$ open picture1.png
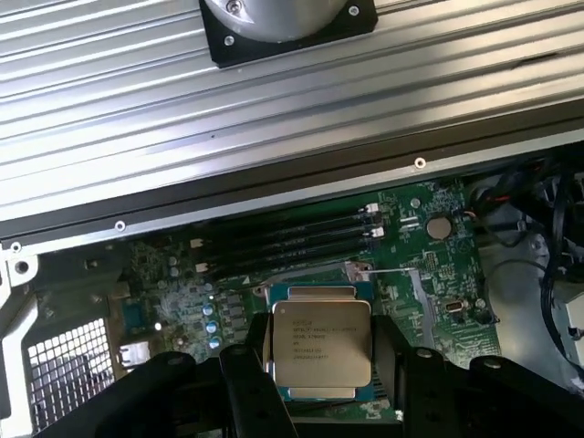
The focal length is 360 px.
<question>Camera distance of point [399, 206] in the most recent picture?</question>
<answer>around 12.0 inches</answer>
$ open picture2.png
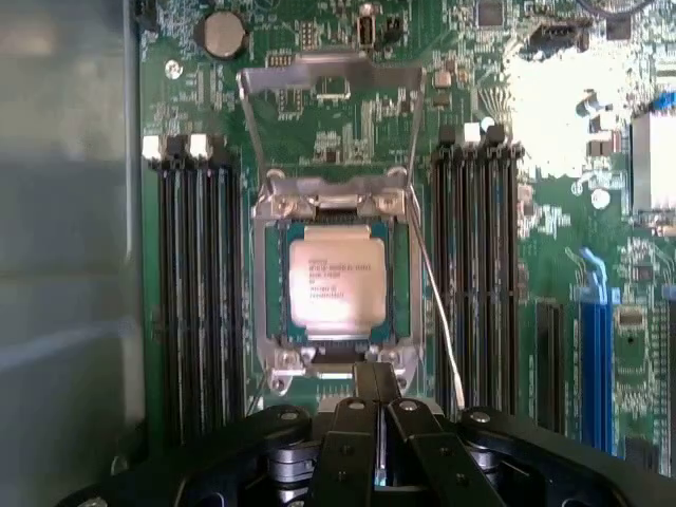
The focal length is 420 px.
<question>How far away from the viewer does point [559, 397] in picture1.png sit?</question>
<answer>around 3.2 inches</answer>
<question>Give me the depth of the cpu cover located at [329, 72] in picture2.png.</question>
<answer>around 5.1 inches</answer>
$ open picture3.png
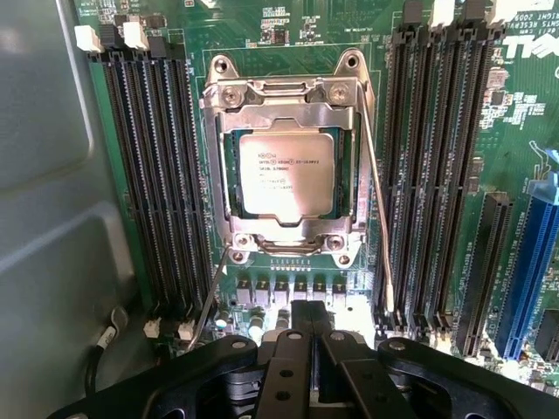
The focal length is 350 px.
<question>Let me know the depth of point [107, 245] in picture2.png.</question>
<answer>around 6.7 inches</answer>
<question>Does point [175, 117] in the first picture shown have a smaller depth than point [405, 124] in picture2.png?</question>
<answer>nope</answer>
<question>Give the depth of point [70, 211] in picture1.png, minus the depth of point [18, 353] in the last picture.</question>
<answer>1.2 inches</answer>
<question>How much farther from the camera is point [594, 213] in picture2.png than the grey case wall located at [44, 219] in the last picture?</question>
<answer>2.0 inches</answer>
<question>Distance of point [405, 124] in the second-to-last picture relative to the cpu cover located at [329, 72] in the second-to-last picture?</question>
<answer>around 2.7 inches</answer>
